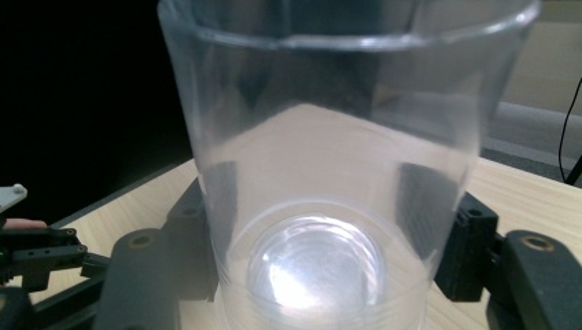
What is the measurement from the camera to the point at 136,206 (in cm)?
44.5

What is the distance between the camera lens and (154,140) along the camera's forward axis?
27.29 inches

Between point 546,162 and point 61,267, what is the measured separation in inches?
69.37

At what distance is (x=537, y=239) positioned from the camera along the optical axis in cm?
6.7

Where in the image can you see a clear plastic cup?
[323,171]

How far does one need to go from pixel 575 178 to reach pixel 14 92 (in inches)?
58.12

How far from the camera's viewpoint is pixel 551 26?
3.806 feet

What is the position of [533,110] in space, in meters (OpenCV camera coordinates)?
(1.093, -0.247, 1.326)

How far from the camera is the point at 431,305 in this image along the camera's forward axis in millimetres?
265

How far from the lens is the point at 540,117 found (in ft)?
4.310

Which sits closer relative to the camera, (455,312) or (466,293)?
(466,293)

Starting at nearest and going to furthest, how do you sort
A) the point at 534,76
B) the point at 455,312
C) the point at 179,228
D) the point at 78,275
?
1. the point at 179,228
2. the point at 455,312
3. the point at 78,275
4. the point at 534,76

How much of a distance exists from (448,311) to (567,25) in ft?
4.648

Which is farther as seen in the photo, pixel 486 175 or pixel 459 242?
pixel 486 175

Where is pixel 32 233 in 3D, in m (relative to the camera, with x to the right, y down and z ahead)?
(-0.224, 0.059, 0.257)

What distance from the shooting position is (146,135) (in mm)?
676

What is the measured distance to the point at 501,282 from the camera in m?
0.070
